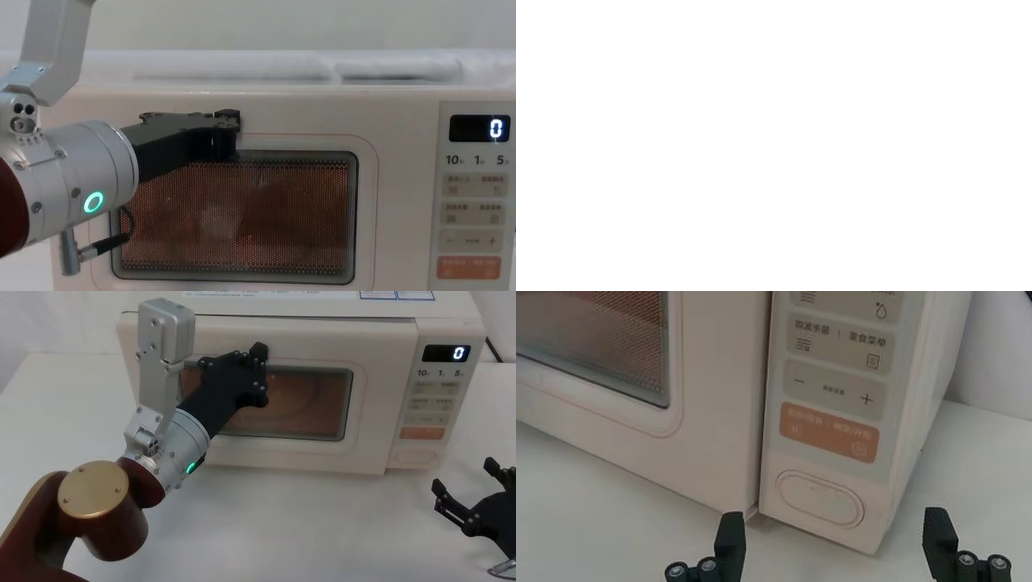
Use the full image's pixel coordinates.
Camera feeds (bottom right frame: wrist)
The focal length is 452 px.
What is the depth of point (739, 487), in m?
0.29
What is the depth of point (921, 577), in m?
0.28
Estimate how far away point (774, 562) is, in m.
0.28
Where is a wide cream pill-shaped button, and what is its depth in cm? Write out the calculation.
Position in the image: (816, 497)
Opposite edges: (776, 481), (863, 515)
Apparent span = sqrt((863 - 776)^2 + (515 - 481)^2) = 93 px
Physical span: about 5.7 cm
Distance = focal length * physical span / apparent span = 452 * 5.7 / 93 = 27.7 cm
